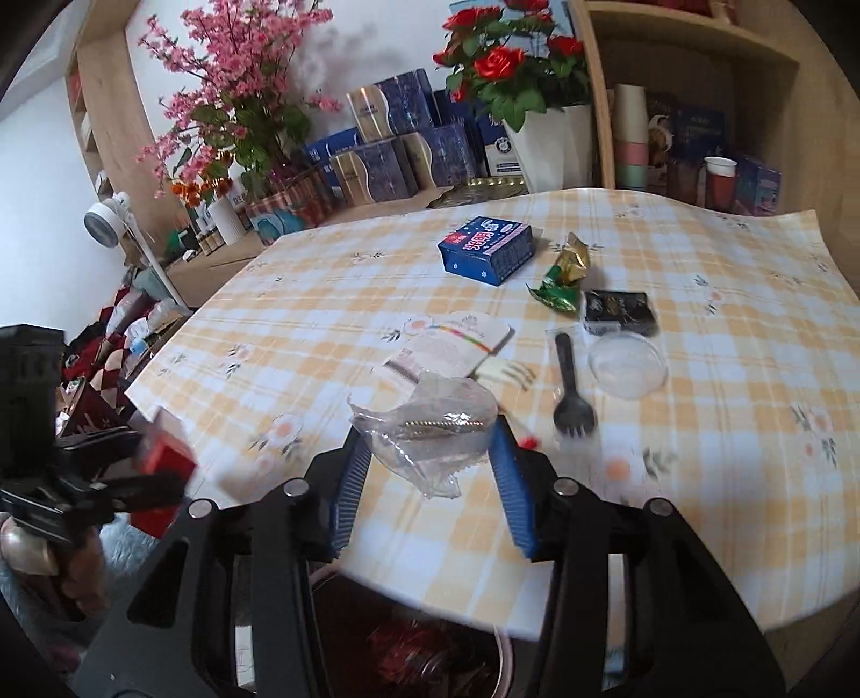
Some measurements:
Q: To slip past the black packet near (617, 311) without contact, should the gripper travel along the left or right part of the frame?
[1] left
[2] right
A: [1]
Q: The black spork would fall on which page of a book spread, left or right, if the image is printed mirrored?
[1] left
[2] right
A: [1]
